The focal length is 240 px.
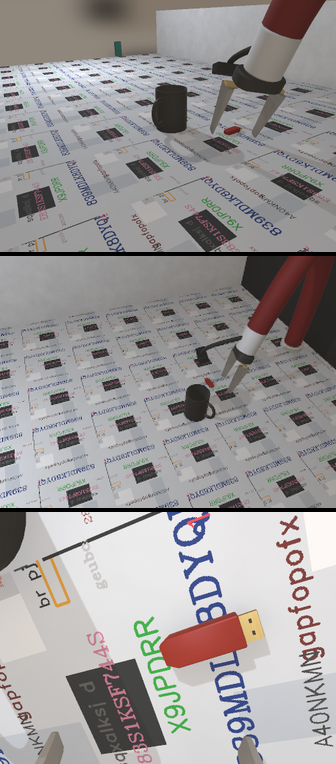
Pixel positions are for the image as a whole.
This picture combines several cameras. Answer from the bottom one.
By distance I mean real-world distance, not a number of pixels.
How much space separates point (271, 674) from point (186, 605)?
0.191ft

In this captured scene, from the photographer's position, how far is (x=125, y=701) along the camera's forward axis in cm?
14.9

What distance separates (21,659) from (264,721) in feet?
0.501

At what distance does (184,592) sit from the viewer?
126mm

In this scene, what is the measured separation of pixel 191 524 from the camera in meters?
0.117

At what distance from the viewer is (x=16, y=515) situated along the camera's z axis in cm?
11.9

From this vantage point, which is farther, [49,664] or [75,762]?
[75,762]

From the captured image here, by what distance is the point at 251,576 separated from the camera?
0.120m

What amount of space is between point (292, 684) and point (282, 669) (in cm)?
1.1

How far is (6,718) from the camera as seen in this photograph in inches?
6.56

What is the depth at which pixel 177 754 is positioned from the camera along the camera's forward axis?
155 millimetres

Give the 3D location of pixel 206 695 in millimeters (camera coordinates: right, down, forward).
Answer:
(22, 33, 141)

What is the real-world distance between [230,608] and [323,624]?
4.4 cm

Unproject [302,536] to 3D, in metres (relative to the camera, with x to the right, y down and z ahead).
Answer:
(0.059, -0.044, 0.113)

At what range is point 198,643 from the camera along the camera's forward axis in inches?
4.80
